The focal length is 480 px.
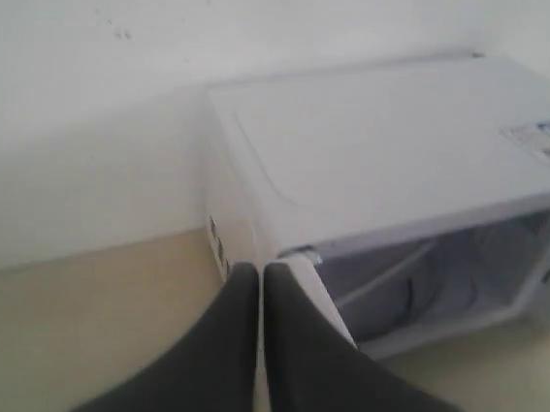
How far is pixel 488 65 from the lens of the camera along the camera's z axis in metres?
0.597

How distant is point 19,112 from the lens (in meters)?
0.501

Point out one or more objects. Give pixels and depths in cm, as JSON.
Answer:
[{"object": "white wall", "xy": [74, 125], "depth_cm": 53.1}]

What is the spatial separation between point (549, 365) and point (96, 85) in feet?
2.001

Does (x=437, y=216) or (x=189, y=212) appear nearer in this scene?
(x=437, y=216)

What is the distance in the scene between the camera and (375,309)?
551 mm

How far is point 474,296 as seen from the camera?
1.899 feet

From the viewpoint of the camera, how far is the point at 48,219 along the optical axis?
611 millimetres

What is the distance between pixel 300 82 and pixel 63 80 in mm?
258

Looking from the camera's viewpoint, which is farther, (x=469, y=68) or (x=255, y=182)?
(x=469, y=68)

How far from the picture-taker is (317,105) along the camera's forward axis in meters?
0.516

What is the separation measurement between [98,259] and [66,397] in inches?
8.14

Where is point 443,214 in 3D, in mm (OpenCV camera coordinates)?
(135, 7, 387)

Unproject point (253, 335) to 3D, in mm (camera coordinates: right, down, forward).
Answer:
(-4, 23, 84)

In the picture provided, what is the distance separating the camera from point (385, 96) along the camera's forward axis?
53.4 cm

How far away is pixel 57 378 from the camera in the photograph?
1.808ft

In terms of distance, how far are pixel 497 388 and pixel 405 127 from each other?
12.53 inches

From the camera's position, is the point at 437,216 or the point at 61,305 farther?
the point at 61,305
